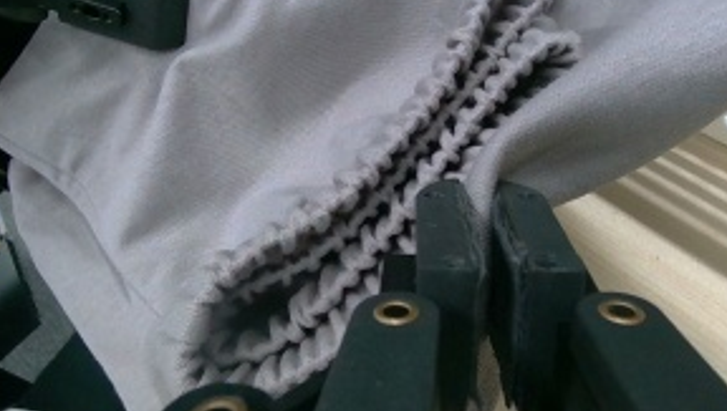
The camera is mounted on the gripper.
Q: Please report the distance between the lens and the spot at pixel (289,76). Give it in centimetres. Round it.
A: About 18 cm
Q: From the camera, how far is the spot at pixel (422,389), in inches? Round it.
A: About 2 in
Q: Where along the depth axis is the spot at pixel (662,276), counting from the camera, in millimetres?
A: About 218 mm
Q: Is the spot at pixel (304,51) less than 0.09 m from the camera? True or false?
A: False
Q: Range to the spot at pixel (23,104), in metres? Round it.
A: About 0.21 m
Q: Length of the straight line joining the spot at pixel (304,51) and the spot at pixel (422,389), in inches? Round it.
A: About 5 in
